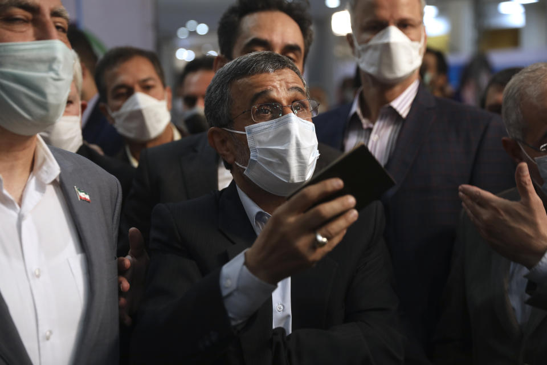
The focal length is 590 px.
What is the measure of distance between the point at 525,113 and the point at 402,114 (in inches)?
31.4

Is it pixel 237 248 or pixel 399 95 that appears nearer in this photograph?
pixel 237 248

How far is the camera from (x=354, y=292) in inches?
81.4

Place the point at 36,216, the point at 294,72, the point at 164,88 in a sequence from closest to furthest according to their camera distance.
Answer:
the point at 36,216
the point at 294,72
the point at 164,88

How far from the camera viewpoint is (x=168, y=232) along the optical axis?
204 centimetres

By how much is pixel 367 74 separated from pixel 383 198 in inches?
30.2

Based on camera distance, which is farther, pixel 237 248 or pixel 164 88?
pixel 164 88

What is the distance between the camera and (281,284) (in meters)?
2.04

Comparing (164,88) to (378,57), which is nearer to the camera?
(378,57)

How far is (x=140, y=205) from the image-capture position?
2740 millimetres

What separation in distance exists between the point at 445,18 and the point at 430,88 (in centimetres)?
1303

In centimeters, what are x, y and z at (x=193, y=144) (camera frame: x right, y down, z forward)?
(-39, -19, 292)

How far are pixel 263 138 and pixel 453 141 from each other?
4.06ft

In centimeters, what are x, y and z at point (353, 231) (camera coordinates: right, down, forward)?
(29, 18, 215)

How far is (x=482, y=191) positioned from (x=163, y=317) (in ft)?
3.96

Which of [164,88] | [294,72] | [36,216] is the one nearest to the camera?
[36,216]

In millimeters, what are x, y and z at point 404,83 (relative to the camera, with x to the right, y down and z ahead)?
(705, -533, 3197)

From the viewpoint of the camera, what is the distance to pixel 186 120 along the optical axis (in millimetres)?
4738

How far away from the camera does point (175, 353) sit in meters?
1.75

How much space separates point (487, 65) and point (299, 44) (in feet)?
22.2

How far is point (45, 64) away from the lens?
1857mm

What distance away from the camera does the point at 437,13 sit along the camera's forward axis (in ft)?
55.5

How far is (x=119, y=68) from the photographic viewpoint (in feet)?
12.5
